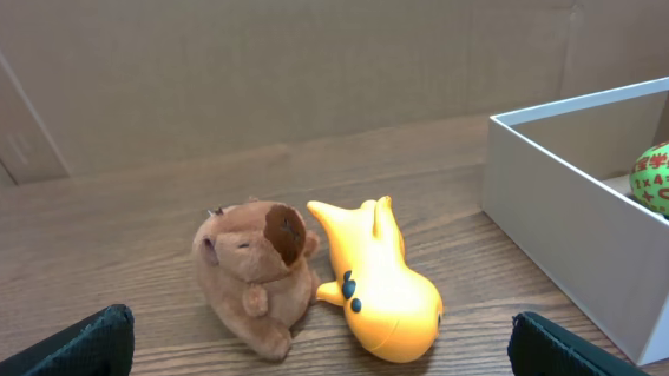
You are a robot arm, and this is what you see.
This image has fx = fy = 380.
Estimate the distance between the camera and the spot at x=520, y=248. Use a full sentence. In this image, the depth of the spot at x=520, y=248 is roughly 33.9 centimetres.
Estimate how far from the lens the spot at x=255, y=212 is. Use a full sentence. From where the picture was taken, the spot at x=255, y=212 is about 25.9 centimetres away.
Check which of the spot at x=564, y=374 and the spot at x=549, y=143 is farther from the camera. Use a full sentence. From the camera's viewpoint, the farther of the spot at x=564, y=374 and the spot at x=549, y=143 is the spot at x=549, y=143.
